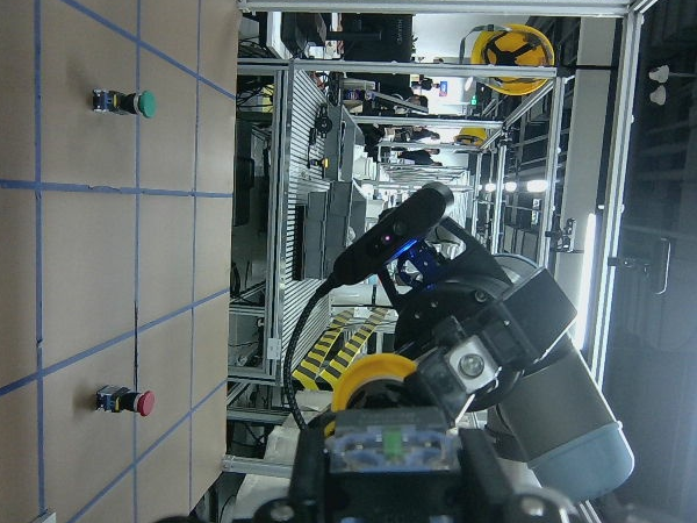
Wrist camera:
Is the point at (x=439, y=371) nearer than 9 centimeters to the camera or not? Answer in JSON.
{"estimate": false}

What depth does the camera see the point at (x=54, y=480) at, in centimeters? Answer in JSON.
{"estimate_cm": 73.3}

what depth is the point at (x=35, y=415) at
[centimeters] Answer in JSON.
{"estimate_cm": 68.9}

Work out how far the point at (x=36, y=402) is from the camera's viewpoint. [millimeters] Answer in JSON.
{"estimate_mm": 690}

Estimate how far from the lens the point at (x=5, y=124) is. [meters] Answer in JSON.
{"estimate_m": 0.605}

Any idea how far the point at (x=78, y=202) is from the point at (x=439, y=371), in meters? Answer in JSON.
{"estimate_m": 0.691}

